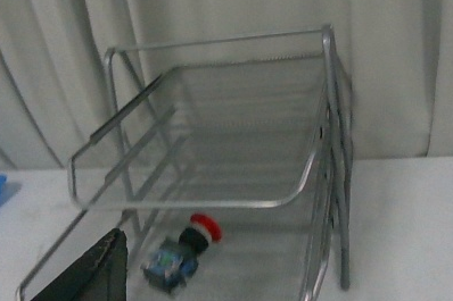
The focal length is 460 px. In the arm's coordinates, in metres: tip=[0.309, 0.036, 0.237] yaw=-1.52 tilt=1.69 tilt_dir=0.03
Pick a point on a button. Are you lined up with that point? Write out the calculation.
Button: pixel (181, 251)
Spot straight below the gripper: below the image
Offset right in the image ≈ -0.109 m
Offset up in the image ≈ 0.255 m
Image right, in the arm's axes = (cos(yaw), sin(yaw)) = (cos(-1.52), sin(-1.52)) = (0.051, -0.999)
Image up, in the arm's axes = (-sin(yaw), cos(yaw)) = (0.999, 0.051)
Move = offset right · image right + offset up · image up = -0.109 · (0.051, -0.999) + 0.255 · (0.999, 0.051) = (0.249, 0.122) m
Target = tip + move = (0.309, 0.036) + (0.249, 0.122) = (0.558, 0.158) m
Length of the move = √(0.249² + 0.122²) = 0.277 m
Lined up (within 0.02 m)? 0.277 ≥ 0.02, so no
